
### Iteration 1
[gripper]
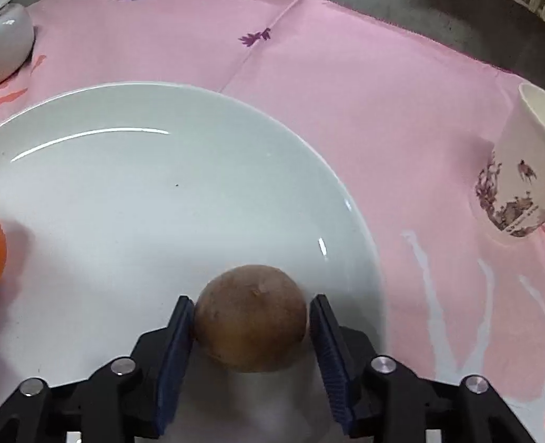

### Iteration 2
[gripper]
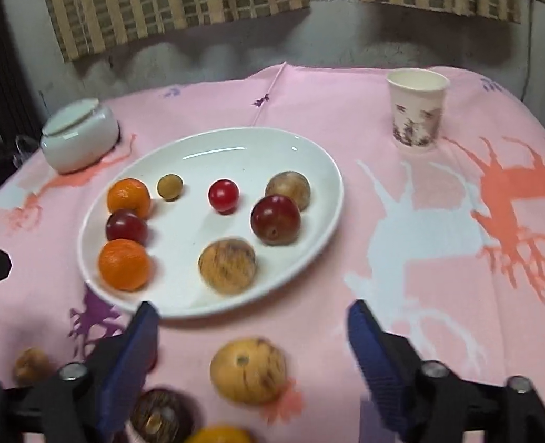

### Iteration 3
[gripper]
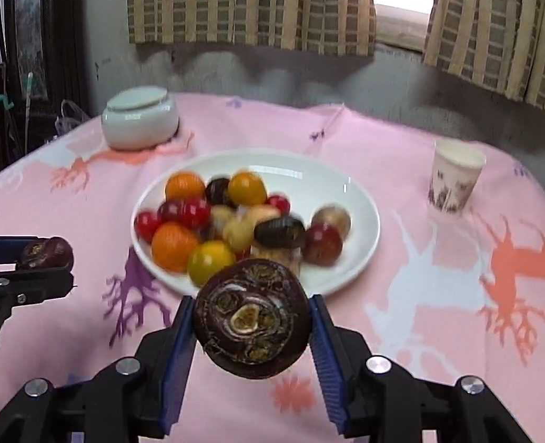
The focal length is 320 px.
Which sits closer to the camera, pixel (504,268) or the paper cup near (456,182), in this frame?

pixel (504,268)

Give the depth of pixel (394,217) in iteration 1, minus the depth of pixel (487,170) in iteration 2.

-12.0 centimetres

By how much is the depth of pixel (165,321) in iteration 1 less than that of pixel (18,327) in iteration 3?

9.8 centimetres

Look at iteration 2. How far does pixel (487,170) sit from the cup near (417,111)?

10.0 centimetres

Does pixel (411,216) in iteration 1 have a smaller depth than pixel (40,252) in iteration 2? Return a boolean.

true

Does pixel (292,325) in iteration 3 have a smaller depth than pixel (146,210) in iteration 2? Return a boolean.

true

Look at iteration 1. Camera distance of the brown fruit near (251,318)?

9.9 centimetres

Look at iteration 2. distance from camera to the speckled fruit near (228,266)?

21.7 centimetres

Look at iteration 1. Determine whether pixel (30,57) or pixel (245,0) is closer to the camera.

pixel (30,57)

